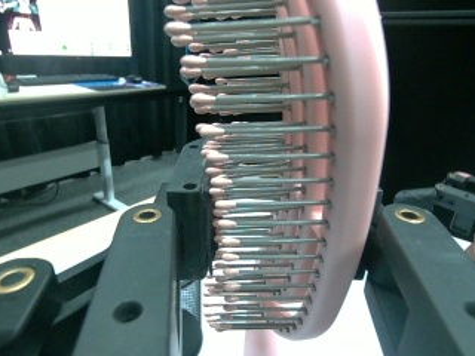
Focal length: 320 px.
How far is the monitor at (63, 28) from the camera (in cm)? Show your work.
Real span ≈ 58.8 cm
Opposite edges: (2, 28), (129, 28)
Apparent span = 129 − 2 = 127 px
Depth = focal length × real span ÷ apparent span = 320 × 58.8 ÷ 127 = 148.2 cm
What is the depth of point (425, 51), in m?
1.011
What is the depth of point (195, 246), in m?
0.086
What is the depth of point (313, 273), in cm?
8.3
